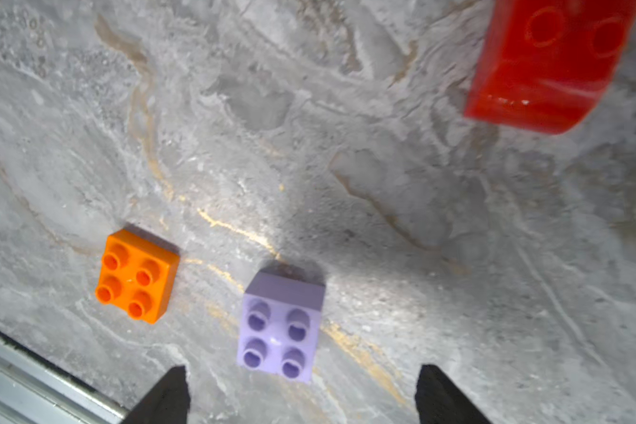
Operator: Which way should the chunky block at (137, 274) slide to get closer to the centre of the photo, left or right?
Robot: Right.
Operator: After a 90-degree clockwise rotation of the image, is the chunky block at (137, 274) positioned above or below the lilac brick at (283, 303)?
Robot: Above.
